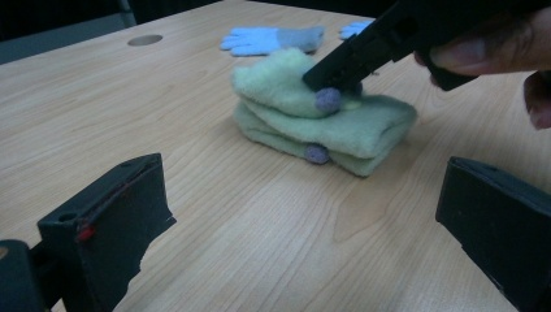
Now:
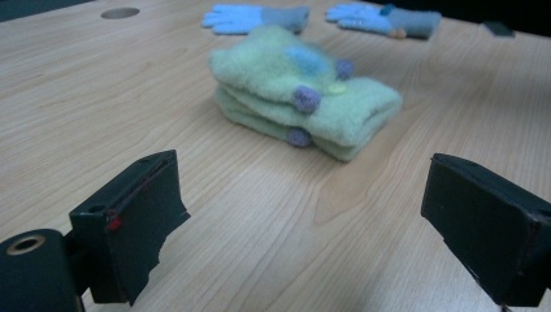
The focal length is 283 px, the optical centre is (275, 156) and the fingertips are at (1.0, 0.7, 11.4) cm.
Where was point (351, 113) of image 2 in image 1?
[367, 125]
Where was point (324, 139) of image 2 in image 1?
[341, 153]
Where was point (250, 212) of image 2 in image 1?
[269, 230]
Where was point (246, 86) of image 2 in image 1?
[267, 99]
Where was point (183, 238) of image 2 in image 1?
[205, 256]
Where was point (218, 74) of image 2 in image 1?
[242, 89]
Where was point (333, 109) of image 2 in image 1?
[348, 122]
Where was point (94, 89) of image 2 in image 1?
[121, 112]
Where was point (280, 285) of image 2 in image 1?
[300, 303]
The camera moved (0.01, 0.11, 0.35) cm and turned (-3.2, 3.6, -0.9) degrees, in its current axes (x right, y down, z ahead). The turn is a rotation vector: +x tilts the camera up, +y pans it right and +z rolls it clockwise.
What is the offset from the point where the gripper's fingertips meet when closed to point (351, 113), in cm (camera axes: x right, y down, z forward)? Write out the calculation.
In image 1: (367, 125)
Lens distortion: small
Corrected for the turn = (367, 125) rotated by (3.2, -3.6, 0.9) degrees = (349, 111)
Parallax in x = 349 − 351 = -2 px, too small to triangulate
Depth ≈ 15.9 cm
Right of the camera = (x − centre x) × depth ÷ focal length = (351 − 275) × 15.9 ÷ 283 = 4.3 cm
Down from the camera = (y − centre y) × depth ÷ focal length = (113 − 156) × 15.9 ÷ 283 = -2.4 cm
From the fingertips = (right, down, depth) − fingertips = (4.3, -2.4, 15.9) − (1.0, 0.7, 11.4) = (3.3, -3.1, 4.5) cm
Is that point where the fingertips would close? no
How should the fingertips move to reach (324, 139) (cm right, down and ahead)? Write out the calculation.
In image 1: (341, 153)
Lens distortion: small
Corrected for the turn = (341, 153) rotated by (3.2, -3.6, 0.9) degrees = (323, 138)
Parallax in x = 323 − 324 = -1 px, too small to triangulate
Depth ≈ 17.1 cm
Right of the camera = (x − centre x) × depth ÷ focal length = (324 − 275) × 17.1 ÷ 283 = 3.0 cm
Down from the camera = (y − centre y) × depth ÷ focal length = (139 − 156) × 17.1 ÷ 283 = -1.0 cm
From the fingertips = (right, down, depth) − fingertips = (3.0, -1.0, 17.1) − (1.0, 0.7, 11.4) = (2.0, -1.7, 5.7) cm
Is that point where the fingertips would close? no
